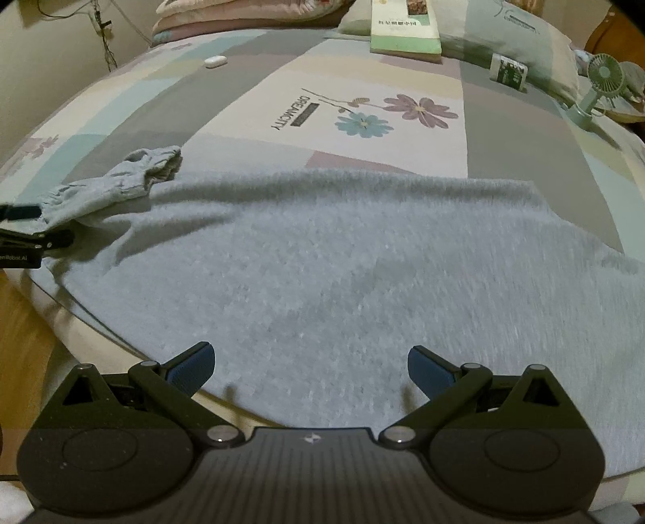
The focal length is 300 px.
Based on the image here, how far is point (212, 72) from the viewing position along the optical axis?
0.505 meters

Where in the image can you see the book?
(405,30)

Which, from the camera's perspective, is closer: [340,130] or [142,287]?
[142,287]

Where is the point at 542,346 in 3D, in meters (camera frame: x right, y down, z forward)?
(0.174, 0.052, 0.174)

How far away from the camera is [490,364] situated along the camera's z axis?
0.570 ft

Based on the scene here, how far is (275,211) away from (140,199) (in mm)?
139

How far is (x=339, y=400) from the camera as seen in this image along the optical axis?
173mm

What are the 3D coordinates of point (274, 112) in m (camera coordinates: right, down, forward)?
(-0.054, -0.230, 0.370)

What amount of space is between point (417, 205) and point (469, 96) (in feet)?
1.139

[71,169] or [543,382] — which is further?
[71,169]

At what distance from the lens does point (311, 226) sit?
0.807ft

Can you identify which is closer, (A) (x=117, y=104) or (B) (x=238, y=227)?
(B) (x=238, y=227)

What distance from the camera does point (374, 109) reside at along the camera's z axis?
37.0 cm

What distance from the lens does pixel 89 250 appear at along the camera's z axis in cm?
25.1

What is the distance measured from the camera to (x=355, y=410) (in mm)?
169

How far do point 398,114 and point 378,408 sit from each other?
0.370m

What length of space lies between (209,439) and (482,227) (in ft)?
0.863

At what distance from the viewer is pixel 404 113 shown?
36.3 cm
